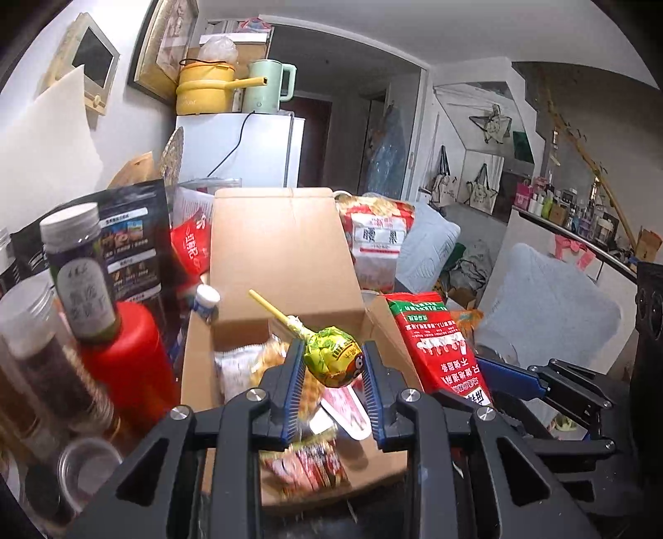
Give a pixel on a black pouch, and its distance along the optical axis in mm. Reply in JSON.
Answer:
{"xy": [129, 236], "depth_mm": 233}

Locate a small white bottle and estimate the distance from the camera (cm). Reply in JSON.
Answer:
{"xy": [206, 300], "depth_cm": 29.4}

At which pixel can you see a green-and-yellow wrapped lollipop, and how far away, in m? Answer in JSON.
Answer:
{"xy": [334, 356], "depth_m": 0.104}

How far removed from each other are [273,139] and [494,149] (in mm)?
2376

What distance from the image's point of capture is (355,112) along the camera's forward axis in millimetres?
2869

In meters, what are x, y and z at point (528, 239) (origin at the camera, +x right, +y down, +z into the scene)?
(1.329, -0.276, 1.315)

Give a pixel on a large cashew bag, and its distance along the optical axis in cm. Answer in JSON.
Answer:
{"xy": [377, 244], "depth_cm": 50.9}

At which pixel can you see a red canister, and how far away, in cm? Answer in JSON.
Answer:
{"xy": [129, 356], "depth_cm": 17.0}

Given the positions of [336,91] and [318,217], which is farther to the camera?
[336,91]

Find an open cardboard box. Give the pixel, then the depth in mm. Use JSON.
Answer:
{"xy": [285, 248], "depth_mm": 398}

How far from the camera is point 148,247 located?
259 millimetres

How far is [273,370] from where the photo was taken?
9.4 cm

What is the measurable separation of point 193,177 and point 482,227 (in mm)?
2211

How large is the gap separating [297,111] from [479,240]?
9.924ft

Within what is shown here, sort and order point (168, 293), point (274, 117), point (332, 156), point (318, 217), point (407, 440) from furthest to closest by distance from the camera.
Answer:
1. point (332, 156)
2. point (274, 117)
3. point (318, 217)
4. point (168, 293)
5. point (407, 440)

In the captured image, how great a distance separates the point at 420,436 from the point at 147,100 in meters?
0.98

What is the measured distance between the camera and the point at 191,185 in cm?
46.3

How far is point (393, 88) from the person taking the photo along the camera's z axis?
1.90m

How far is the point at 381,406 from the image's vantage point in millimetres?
75

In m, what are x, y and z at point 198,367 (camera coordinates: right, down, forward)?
(-0.137, 0.090, 0.229)

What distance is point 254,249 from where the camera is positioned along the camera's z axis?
1.247 ft

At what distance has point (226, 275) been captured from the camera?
34.7cm

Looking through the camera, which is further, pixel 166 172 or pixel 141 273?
pixel 166 172
